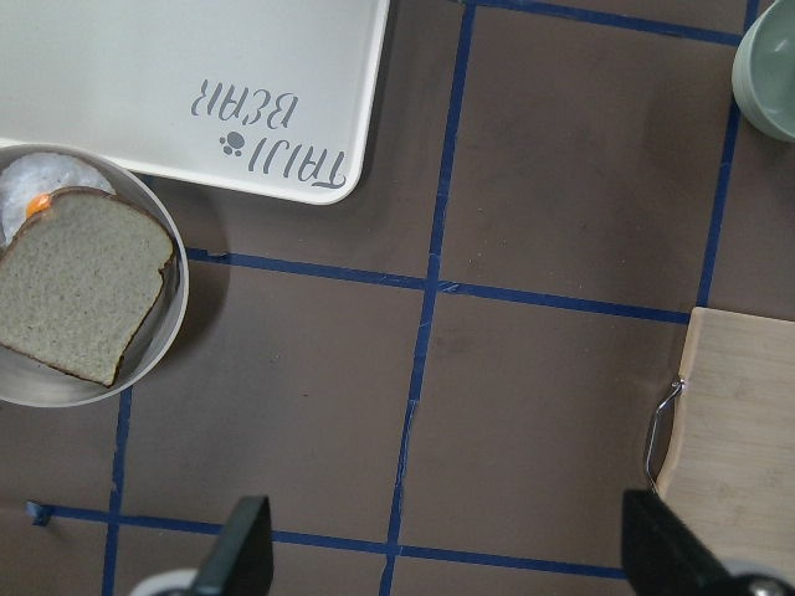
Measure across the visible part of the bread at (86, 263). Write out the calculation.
Actual span ≈ 13.0 cm
Edges: (37, 359), (119, 199)
Span in pixels = √((119 − 37)² + (359 − 199)²) = 180 px
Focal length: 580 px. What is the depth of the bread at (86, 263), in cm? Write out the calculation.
Depth = focal length × actual span / span in pixels = 580 × 13.0 / 180 = 41.9 cm
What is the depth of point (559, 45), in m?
0.476
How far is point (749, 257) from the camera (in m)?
0.498
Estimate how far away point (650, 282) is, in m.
0.498
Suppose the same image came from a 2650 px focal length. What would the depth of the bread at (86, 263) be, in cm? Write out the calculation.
Depth = focal length × actual span / span in pixels = 2650 × 13.0 / 180 = 191.4 cm
